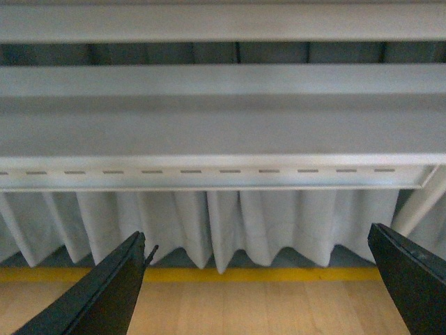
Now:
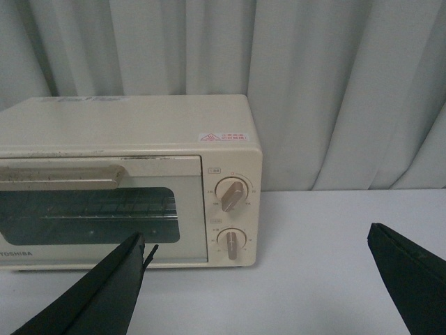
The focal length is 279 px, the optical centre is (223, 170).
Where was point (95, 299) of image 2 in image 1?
on the gripper
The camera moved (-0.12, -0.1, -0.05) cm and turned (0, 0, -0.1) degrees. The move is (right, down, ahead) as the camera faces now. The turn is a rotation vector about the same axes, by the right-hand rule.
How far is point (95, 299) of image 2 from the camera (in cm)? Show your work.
Same point in image 1: it moves with the camera, so can't triangulate
Estimated depth: about 6.8 cm
